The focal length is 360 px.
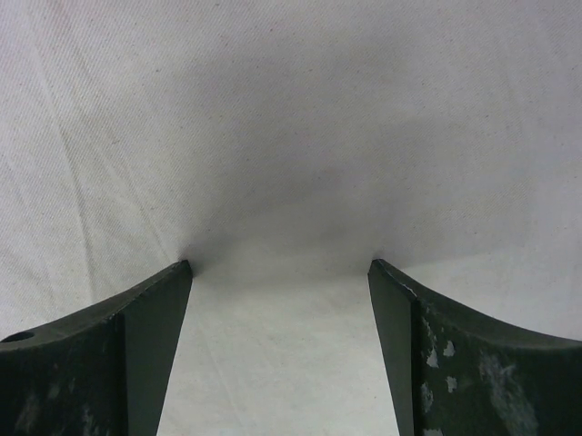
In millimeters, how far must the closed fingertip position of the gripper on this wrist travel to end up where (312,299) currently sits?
23

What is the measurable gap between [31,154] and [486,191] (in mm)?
167

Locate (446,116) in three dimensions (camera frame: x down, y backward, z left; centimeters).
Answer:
(-3.5, -12.1, -5.2)

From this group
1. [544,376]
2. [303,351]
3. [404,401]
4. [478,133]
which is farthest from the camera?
[303,351]

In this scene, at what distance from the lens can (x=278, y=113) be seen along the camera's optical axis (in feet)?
0.390

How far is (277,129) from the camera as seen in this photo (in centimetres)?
12.2

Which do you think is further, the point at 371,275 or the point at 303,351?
the point at 303,351

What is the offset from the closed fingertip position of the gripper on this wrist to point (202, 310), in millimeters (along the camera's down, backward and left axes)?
(21, -13, 36)

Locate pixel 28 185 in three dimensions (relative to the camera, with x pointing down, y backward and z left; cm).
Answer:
(-1.3, -13.0, 9.8)

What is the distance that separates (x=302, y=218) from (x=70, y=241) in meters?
0.093

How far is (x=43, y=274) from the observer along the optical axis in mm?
150

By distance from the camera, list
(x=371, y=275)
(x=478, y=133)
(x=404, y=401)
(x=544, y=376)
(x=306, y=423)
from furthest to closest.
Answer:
(x=306, y=423) → (x=371, y=275) → (x=478, y=133) → (x=404, y=401) → (x=544, y=376)

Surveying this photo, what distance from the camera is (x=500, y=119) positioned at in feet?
0.397

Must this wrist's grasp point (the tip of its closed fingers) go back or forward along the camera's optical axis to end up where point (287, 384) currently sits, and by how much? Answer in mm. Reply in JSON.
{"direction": "forward", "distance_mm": 41}

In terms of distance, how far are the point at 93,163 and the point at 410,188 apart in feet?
0.381

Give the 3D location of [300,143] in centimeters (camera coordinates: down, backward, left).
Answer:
(-2.7, -12.4, -0.2)

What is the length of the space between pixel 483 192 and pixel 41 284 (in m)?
0.187

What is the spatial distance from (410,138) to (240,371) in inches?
5.55

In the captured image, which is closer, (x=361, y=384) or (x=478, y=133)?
(x=478, y=133)

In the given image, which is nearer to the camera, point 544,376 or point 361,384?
point 544,376

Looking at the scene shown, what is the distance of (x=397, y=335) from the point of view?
4.18 inches

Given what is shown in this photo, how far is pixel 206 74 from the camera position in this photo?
0.368 ft

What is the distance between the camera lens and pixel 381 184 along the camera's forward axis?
0.133 m

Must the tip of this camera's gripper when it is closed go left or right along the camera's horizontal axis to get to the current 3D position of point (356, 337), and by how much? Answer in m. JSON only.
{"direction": "right", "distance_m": 0.036}

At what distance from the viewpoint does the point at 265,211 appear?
0.137 metres

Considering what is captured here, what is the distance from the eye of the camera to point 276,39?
0.108 m

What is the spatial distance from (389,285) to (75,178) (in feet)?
0.385
